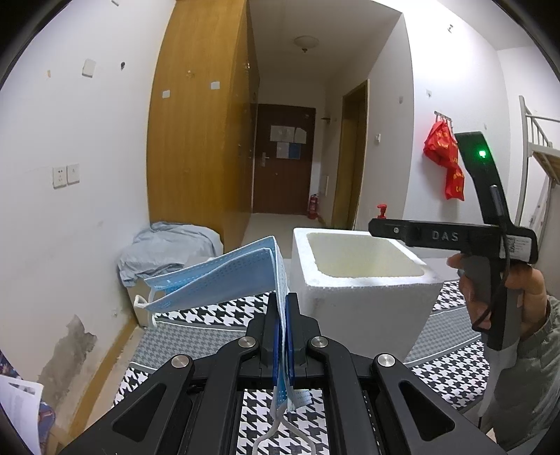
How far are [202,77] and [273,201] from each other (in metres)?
2.959

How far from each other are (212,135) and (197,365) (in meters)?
1.427

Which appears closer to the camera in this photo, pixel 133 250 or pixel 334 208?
pixel 133 250

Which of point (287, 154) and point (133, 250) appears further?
point (287, 154)

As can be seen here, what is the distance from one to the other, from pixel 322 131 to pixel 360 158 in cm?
174.7

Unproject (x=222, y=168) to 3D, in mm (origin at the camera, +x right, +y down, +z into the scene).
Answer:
(-385, -489, 1304)

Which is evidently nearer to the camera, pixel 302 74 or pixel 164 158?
pixel 164 158

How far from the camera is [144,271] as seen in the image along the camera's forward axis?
980 millimetres

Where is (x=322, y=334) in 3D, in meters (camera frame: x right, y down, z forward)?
(0.044, 0.098, 0.215)

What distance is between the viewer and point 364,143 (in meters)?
1.962

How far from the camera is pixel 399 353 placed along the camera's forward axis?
242 millimetres

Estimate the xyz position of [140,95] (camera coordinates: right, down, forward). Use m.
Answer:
(-0.922, -0.966, 0.922)

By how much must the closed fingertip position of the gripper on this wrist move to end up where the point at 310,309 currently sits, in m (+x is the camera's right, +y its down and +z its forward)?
(0.028, 0.031, 0.074)

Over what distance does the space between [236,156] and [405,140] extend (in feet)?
4.632

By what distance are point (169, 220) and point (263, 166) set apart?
2.640 metres

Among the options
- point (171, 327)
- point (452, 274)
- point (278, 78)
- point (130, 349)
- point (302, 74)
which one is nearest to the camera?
point (171, 327)

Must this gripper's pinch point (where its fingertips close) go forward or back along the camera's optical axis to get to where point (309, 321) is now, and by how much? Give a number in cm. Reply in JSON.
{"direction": "back", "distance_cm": 3.6}

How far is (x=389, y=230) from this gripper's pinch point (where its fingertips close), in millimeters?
124

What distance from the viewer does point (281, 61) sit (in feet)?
7.599

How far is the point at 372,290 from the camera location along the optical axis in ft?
0.646

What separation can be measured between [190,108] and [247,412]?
154.0cm

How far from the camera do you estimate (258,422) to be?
7.46 inches

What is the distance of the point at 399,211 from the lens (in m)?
1.421

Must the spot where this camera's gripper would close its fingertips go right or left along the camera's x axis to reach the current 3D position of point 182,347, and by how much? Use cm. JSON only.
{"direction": "left", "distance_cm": 15.6}

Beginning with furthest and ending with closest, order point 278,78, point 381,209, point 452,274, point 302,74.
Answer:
point 278,78 → point 302,74 → point 452,274 → point 381,209

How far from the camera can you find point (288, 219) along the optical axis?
3754mm

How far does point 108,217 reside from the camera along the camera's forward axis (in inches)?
35.25
